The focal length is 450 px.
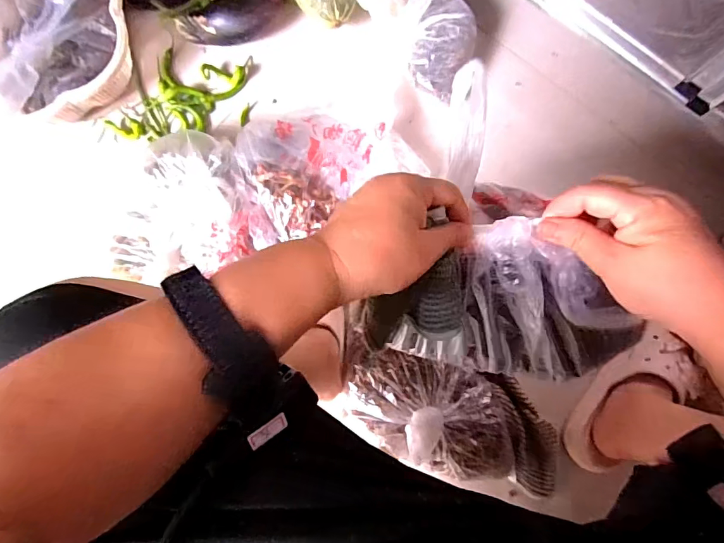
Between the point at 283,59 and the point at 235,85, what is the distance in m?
0.086

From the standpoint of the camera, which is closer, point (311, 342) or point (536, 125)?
point (311, 342)

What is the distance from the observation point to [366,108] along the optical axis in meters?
0.678

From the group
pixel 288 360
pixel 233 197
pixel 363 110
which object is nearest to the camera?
pixel 288 360

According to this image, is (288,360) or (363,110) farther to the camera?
(363,110)

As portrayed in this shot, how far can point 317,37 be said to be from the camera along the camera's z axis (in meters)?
0.688

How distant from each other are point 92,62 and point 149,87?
86 millimetres

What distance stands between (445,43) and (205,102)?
1.225 feet

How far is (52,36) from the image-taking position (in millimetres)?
653

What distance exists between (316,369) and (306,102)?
411 millimetres

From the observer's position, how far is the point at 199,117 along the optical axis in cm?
70.1

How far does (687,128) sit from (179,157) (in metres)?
0.723

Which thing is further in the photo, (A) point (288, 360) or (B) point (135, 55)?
(B) point (135, 55)

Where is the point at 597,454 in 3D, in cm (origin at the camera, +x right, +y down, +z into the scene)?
(31.2, 24.2, 59.5)

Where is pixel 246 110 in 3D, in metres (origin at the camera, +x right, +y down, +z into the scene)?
(-0.182, -0.253, 0.705)

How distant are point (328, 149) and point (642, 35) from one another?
40.6cm

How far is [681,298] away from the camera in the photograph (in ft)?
0.786

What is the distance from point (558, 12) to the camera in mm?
589

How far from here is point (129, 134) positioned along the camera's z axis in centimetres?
70.3

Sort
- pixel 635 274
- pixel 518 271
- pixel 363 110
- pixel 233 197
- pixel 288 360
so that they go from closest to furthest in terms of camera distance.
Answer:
pixel 635 274
pixel 518 271
pixel 288 360
pixel 233 197
pixel 363 110

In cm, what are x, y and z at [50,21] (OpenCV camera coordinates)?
(-45.1, -36.3, 65.0)

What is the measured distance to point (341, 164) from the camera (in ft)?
2.035

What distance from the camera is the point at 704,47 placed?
0.494m
